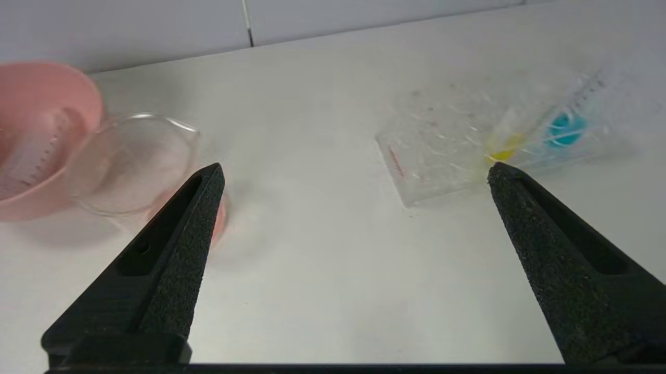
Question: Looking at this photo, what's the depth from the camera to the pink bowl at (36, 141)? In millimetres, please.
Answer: 329 millimetres

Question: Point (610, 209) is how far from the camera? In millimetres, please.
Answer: 341 millimetres

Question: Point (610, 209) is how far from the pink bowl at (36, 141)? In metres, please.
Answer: 0.58 metres

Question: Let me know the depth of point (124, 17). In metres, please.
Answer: 0.35 metres

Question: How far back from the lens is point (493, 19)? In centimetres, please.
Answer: 47 centimetres

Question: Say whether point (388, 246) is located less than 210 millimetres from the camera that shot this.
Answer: no

